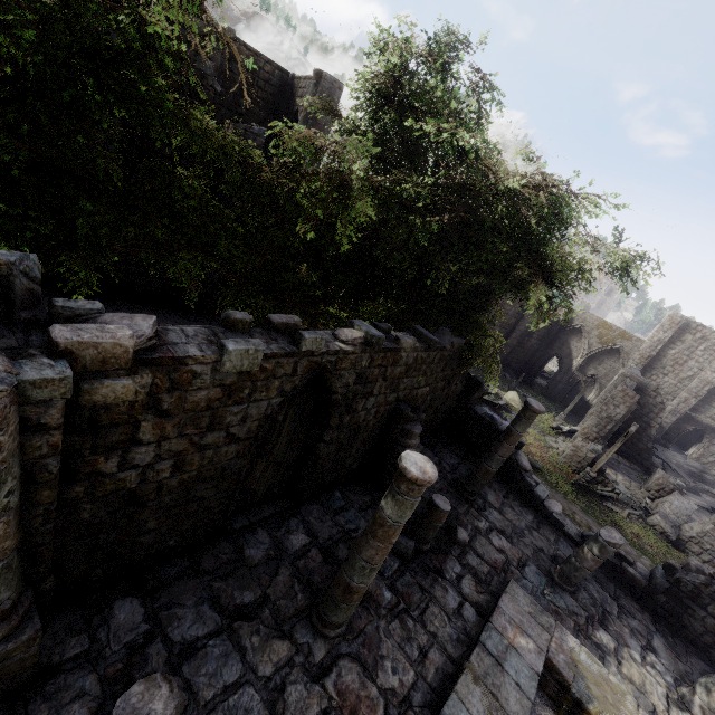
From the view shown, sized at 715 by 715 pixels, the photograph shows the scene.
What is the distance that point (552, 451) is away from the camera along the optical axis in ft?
78.3

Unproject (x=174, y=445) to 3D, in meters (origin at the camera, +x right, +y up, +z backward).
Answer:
(-2.56, -1.23, -5.01)

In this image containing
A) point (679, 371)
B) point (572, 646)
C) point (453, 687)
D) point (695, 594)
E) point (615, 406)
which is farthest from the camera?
point (679, 371)

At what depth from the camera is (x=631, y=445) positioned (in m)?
28.8

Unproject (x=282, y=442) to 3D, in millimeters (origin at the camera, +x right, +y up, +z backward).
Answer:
(-1569, -1778, -7438)

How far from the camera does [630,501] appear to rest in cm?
2086

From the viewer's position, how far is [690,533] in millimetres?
19453

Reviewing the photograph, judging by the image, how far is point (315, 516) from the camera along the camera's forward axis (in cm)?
880

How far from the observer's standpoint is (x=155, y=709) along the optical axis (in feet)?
11.1

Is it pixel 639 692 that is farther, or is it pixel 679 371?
pixel 679 371

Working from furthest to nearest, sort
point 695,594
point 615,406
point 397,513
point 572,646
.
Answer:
1. point 615,406
2. point 695,594
3. point 572,646
4. point 397,513

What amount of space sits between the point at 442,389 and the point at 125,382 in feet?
31.1

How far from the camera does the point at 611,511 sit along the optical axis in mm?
20094

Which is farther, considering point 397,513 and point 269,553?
point 269,553

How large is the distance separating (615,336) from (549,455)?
2124cm

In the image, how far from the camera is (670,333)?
112 feet

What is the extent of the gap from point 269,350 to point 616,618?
12.5 metres

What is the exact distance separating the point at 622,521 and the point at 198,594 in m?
22.0

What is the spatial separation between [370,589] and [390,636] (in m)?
0.92

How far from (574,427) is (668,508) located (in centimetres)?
1026

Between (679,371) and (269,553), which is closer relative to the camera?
(269,553)

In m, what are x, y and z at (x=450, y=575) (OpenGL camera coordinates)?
(2.36, -5.52, -9.04)

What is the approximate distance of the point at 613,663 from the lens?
8852mm
